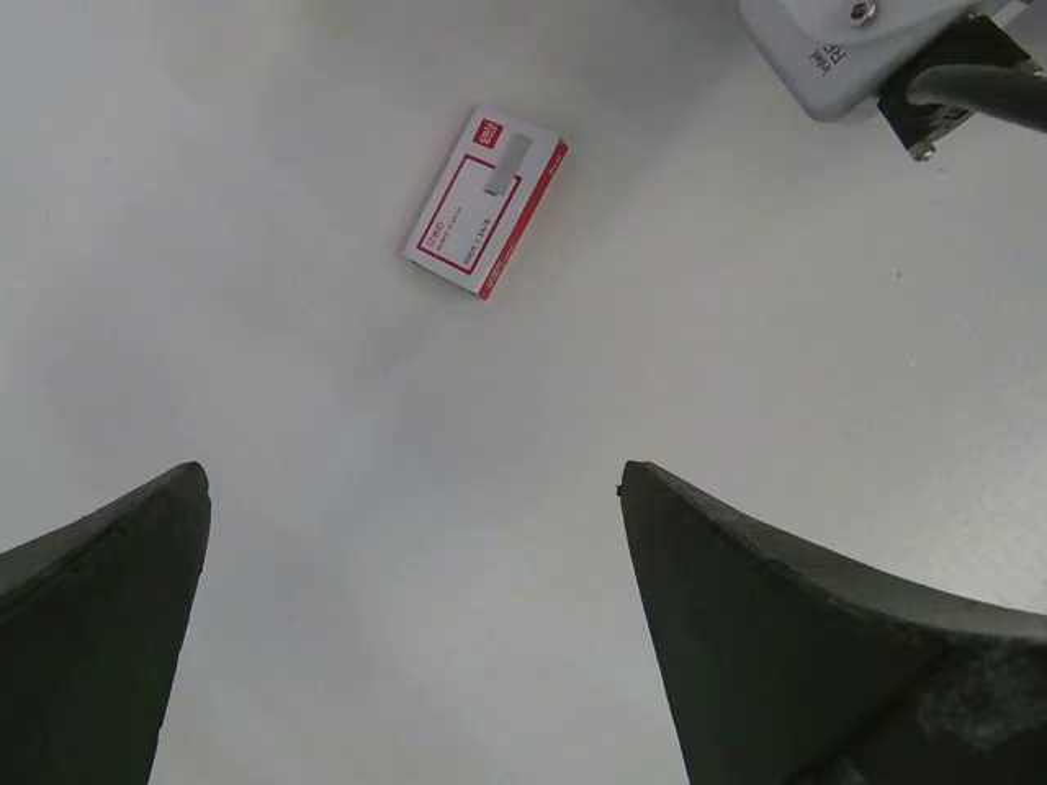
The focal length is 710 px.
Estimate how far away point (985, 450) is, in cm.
23.0
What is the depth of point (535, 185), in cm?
27.3
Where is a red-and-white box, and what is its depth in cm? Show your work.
Pixel: (507, 154)
Edge pixels: (444, 277), (525, 121)
Size in pixels = sqrt((525 - 444)^2 + (277 - 121)^2) = 176 px
Real size ≈ 6.8 cm
Depth = focal length * real size / size in pixels = 710 * 6.8 / 176 = 27.4 cm
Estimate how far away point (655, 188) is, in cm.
26.8
